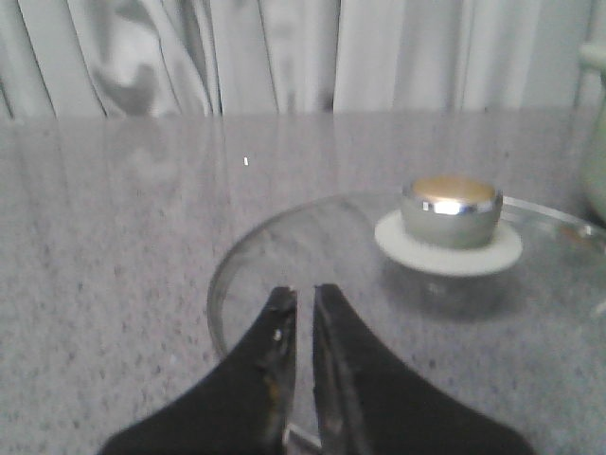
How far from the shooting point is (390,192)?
0.383 m

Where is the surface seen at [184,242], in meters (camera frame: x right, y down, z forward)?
(-0.080, 0.023, 0.314)

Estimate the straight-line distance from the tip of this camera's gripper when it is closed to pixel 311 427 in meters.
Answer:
0.081

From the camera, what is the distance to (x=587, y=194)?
29.7 cm

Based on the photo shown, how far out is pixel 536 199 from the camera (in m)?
0.365

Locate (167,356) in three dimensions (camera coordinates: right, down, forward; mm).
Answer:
(-63, 68, 216)

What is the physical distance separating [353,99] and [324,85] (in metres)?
0.044

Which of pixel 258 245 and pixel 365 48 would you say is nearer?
pixel 258 245

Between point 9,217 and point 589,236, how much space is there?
0.412m

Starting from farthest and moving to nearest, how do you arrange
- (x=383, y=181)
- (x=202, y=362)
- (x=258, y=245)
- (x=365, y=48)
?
(x=365, y=48) → (x=383, y=181) → (x=258, y=245) → (x=202, y=362)

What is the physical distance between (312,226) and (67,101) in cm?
47.5

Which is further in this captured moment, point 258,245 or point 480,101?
point 480,101

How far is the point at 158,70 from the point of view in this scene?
0.626 meters

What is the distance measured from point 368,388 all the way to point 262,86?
60.6 centimetres

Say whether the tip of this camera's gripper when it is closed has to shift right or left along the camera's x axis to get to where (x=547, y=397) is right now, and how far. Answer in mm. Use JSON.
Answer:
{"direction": "right", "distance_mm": 99}

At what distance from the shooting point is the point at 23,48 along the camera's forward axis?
60.8 centimetres

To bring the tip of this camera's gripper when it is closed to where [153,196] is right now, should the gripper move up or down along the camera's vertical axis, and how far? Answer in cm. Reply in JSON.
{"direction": "up", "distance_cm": 4.3}

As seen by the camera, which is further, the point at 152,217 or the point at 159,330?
the point at 152,217

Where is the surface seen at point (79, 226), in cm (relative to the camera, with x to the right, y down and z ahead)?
(-16.2, 1.3, 33.9)

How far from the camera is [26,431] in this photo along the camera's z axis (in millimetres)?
181

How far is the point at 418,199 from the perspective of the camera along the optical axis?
22.6 centimetres

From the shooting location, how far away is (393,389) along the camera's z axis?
6.8cm

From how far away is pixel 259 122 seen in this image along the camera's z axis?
1.979ft

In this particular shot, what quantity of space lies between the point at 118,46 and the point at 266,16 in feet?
0.647

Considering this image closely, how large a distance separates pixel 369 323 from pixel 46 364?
0.152 m

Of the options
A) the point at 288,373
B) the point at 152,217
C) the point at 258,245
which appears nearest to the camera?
the point at 288,373

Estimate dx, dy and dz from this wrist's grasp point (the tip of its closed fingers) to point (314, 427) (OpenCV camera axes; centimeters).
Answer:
(0.5, 5.0, 6.3)
